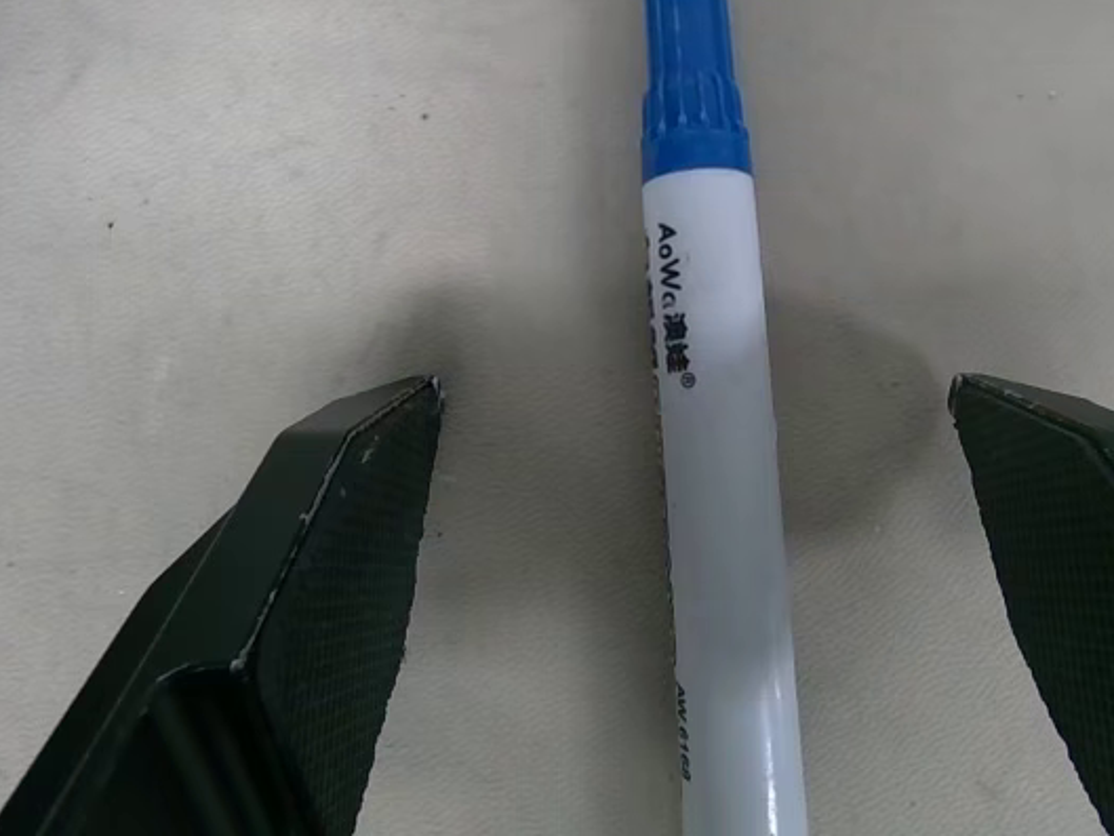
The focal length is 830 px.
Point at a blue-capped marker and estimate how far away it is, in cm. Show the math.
Pixel: (725, 535)
Edges: (659, 385), (768, 378)
Size in the image = √((768 − 659)² + (385 − 378)²) = 109 px
Physical size ≈ 1.3 cm
Distance from the camera = focal length × physical size / size in the image = 830 × 1.3 / 109 = 9.9 cm
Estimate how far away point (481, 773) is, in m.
0.096
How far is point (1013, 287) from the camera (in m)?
0.111
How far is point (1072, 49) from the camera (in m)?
0.117
